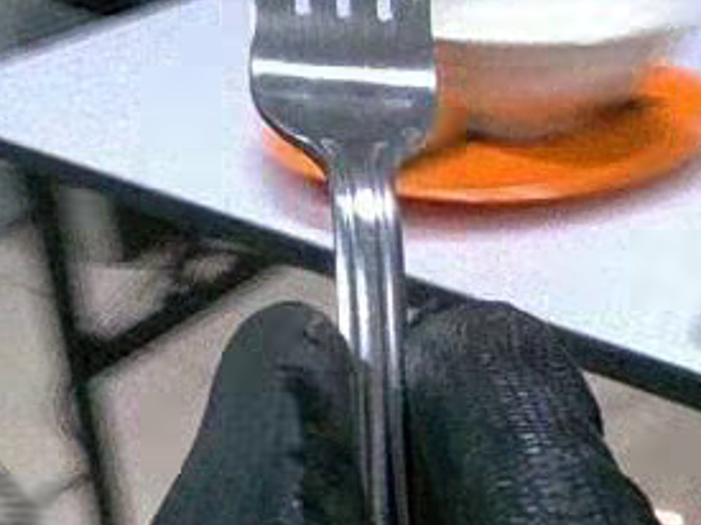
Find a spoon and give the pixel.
not in frame
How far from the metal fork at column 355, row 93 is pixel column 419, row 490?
5.7 cm
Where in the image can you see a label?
label not found
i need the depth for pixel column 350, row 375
8.3 cm
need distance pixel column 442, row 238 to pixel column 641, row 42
12.3 cm
